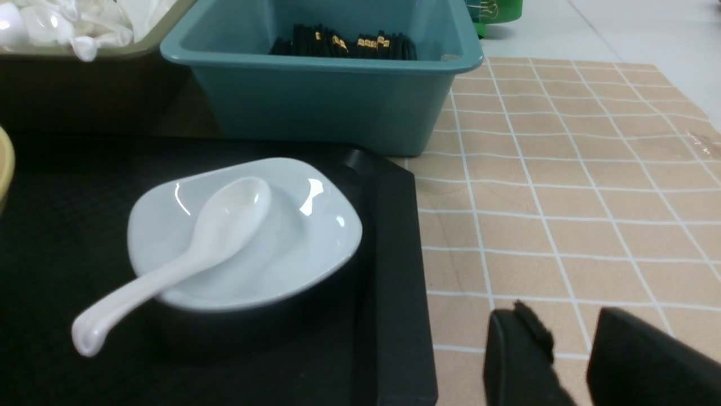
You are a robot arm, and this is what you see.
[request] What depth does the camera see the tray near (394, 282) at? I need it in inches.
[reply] 10.6
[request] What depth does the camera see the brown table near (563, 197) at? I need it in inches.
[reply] 15.2
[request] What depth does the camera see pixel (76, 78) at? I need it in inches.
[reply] 14.3
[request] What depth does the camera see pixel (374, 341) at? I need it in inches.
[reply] 9.5
